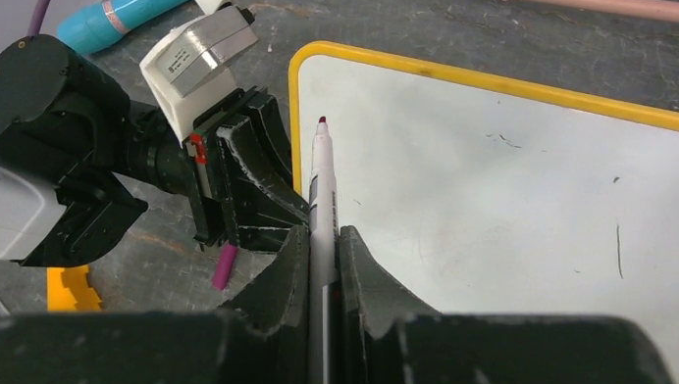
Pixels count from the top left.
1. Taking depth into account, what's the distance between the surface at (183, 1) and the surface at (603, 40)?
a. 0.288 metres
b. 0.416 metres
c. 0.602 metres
b
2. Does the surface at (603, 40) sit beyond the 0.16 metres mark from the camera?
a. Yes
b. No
a
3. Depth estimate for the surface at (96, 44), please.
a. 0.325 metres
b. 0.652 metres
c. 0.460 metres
c
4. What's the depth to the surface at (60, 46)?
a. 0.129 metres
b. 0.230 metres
b
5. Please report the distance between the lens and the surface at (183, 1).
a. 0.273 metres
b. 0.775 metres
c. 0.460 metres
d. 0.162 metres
c
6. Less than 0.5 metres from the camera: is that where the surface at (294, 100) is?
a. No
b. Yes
b
